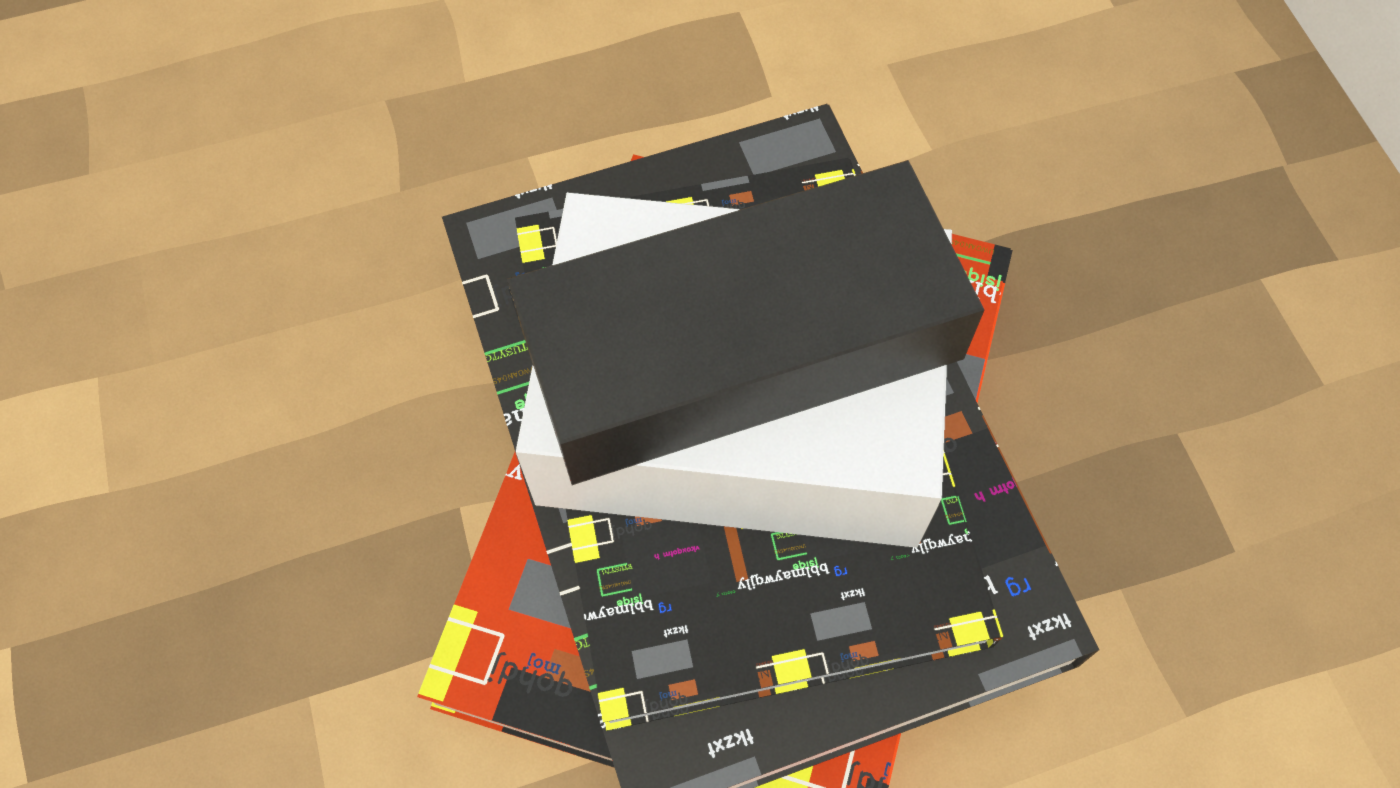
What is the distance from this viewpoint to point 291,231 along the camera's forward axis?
548 millimetres

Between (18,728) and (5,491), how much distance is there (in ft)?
0.32

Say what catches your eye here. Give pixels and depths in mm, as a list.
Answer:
- box (743, 319): 358 mm

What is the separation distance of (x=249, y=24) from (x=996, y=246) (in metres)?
0.37

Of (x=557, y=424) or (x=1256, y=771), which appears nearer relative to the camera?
(x=557, y=424)

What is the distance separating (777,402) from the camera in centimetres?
36.8

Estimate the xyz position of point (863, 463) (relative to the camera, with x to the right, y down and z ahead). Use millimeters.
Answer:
(50, 21, 375)

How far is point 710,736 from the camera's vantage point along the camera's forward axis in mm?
404

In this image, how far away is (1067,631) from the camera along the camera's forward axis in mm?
419

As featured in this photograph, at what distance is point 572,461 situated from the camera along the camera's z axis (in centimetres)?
35.6

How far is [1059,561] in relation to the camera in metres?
0.48

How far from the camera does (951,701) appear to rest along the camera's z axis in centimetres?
40.9

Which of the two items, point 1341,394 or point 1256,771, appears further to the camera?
point 1341,394

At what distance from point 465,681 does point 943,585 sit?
17.2 cm

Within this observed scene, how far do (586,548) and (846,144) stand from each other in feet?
0.67

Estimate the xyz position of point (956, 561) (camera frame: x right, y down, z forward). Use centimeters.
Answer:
(8.6, 5.6, 41.3)

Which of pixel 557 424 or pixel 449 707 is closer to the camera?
pixel 557 424

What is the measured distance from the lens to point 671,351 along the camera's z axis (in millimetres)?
354
